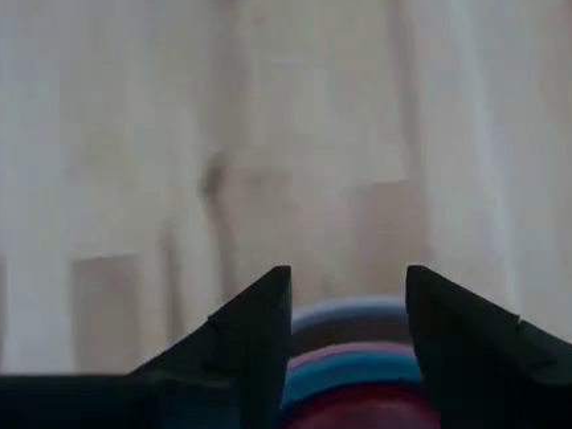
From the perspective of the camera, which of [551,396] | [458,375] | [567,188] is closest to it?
[551,396]

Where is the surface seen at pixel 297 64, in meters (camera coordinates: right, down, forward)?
(0.008, -0.097, 0.276)

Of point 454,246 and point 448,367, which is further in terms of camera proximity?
point 454,246

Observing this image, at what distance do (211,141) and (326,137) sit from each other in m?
0.073

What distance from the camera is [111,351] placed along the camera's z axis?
271 millimetres

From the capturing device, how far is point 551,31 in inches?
10.33

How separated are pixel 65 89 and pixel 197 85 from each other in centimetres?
8.9

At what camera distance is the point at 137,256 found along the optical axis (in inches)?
10.79

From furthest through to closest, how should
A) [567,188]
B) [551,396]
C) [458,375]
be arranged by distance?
[567,188] → [458,375] → [551,396]

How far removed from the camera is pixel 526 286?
0.251m

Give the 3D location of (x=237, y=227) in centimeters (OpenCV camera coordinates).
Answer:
(-2.9, 0.8, 26.9)

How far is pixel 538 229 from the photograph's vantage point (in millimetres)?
253

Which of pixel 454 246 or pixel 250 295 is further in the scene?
pixel 454 246

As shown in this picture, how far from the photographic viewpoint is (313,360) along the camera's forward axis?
16.5 cm

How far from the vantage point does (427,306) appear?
0.090 metres

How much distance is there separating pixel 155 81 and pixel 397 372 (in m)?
0.231

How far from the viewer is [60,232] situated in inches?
11.05

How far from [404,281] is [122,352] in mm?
178

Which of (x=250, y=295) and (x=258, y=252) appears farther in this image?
(x=258, y=252)

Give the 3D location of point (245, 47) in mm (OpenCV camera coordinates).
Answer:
(-26, -109, 281)

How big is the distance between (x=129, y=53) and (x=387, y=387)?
0.842 feet

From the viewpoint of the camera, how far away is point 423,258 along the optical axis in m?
0.256

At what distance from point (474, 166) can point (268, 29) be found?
158 mm
